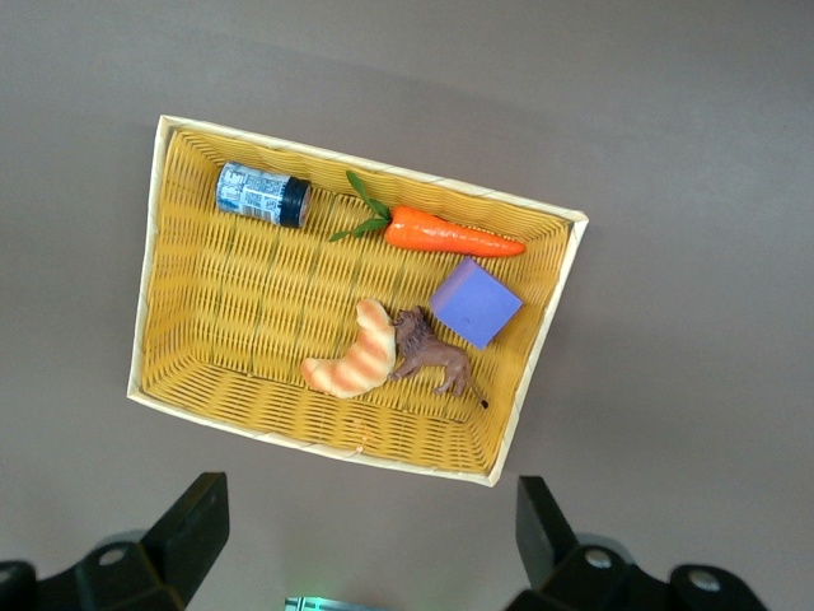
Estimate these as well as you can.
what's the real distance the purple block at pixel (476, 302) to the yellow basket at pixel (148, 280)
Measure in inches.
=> 12.2
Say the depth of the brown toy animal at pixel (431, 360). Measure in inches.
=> 20.2
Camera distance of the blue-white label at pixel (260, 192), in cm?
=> 44.8
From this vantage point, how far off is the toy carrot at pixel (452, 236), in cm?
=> 48.2
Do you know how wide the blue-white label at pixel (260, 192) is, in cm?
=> 4.3
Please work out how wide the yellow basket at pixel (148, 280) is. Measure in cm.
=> 38.3
